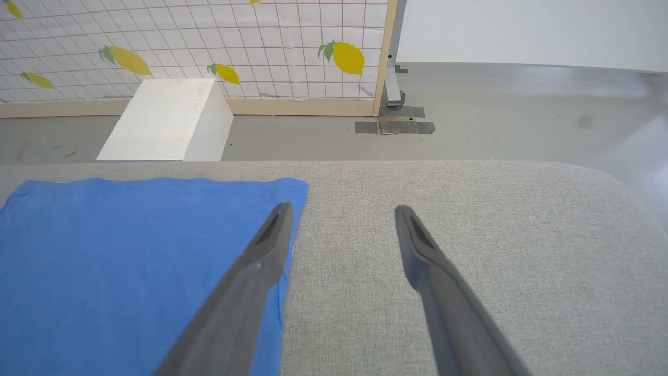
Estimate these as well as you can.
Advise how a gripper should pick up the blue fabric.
Pinch an edge and lift gently
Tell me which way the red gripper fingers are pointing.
The gripper fingers are dark grey rather than red, and they point forward, away from the camera.
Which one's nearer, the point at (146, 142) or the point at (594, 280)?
The point at (594, 280).
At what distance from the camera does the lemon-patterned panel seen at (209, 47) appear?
~64.6 centimetres.
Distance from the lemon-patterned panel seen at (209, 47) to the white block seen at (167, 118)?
~20.9 centimetres.
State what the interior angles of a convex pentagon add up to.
The interior angles of a convex pentagon add up to 540 degrees.
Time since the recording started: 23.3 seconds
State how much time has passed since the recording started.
23.3 seconds have passed since the recording started.
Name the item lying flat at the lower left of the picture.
A blue cloth
